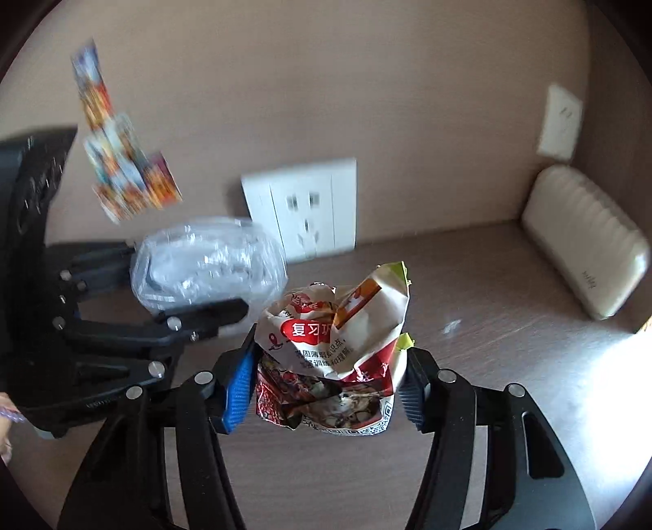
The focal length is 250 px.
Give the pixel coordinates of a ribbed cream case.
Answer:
[586, 245]

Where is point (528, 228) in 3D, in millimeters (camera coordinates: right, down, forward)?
(242, -47, 222)

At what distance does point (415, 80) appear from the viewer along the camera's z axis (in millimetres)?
134

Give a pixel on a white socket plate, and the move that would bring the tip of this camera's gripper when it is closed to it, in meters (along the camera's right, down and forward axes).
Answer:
[302,208], offset (-0.019, -0.082, 0.060)

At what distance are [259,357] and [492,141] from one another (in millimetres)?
250

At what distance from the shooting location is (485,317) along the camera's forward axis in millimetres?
168

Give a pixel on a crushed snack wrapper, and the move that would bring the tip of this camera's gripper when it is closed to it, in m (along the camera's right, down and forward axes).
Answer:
(329,359), offset (0.000, -0.008, -0.054)

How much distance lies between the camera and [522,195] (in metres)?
0.220

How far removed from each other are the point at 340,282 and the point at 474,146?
0.174m

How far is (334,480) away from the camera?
0.335ft

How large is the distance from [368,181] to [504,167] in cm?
15.3

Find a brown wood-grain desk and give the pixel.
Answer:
(503, 343)

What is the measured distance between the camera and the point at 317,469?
108 mm

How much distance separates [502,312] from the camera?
169 mm

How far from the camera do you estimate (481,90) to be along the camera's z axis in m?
0.137

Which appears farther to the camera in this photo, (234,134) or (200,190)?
(200,190)

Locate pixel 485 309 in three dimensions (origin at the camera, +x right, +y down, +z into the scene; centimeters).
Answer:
(13.1, 3.4, 17.3)

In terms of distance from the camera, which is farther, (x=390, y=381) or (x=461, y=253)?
(x=461, y=253)

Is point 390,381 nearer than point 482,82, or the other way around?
point 390,381

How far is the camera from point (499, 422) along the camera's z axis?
0.167ft

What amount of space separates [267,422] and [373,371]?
0.098m
